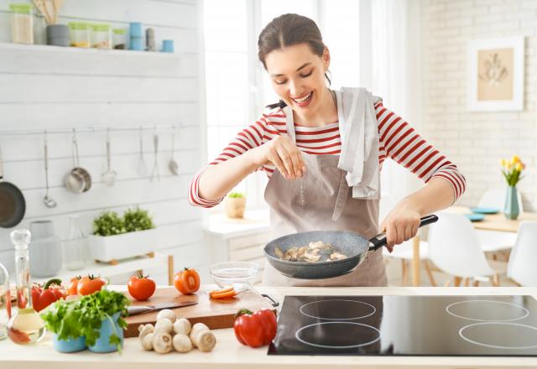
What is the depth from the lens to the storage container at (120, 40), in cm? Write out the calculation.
Edges: (119, 28), (119, 49)
Real span parallel to the image plane ≈ 12.4 cm
Span in pixels = 49 − 28 = 21 px
Focal length ≈ 660 px
Distance = focal length × real span / span in pixels = 660 × 12.4 / 21 = 389.7 cm
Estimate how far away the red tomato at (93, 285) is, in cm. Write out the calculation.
Edges: (76, 291), (106, 281)
Real span parallel to the image plane ≈ 9.0 cm
Span in pixels = √((106 − 76)² + (291 − 281)²) = 32 px
Distance = focal length × real span / span in pixels = 660 × 9.0 / 32 = 185.6 cm
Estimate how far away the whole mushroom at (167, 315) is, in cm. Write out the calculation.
Edges: (156, 315), (176, 316)
Real span parallel to the image plane ≈ 5.0 cm
Span in pixels = √((176 − 156)² + (316 − 315)²) = 20 px
Distance = focal length × real span / span in pixels = 660 × 5.0 / 20 = 165.0 cm
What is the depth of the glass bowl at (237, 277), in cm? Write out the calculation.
Edges: (210, 272), (258, 275)
Real span parallel to the image plane ≈ 14.8 cm
Span in pixels = √((258 − 210)² + (275 − 272)²) = 48 px
Distance = focal length × real span / span in pixels = 660 × 14.8 / 48 = 203.5 cm
